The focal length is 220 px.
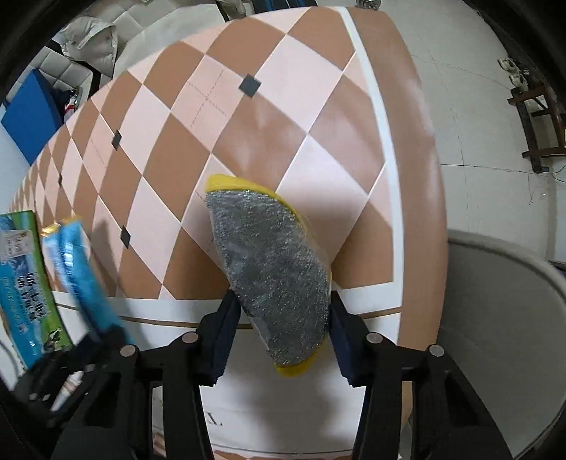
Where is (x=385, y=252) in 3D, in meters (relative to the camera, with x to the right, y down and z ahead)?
(0.061, 0.007, 0.116)

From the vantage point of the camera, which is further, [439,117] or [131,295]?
[131,295]

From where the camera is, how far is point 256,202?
9.5 centimetres

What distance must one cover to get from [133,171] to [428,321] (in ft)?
0.777

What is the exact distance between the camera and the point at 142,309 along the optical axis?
0.147 meters

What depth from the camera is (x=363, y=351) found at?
0.070m

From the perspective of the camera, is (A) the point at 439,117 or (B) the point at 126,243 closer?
(A) the point at 439,117

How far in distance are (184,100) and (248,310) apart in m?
0.135

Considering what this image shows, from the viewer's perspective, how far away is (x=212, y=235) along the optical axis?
12.7 centimetres

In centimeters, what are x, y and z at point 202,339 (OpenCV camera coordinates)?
(-3.0, 3.9, 7.6)

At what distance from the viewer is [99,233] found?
140 mm

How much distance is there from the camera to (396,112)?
0.099 metres

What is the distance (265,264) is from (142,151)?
0.119 meters

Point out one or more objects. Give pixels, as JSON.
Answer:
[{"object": "grey chair", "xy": [495, 336]}]

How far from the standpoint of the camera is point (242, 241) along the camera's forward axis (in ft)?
0.314

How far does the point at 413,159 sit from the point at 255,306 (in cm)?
12.0

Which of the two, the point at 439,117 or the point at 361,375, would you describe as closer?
the point at 361,375

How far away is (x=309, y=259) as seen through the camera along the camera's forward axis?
0.319 feet
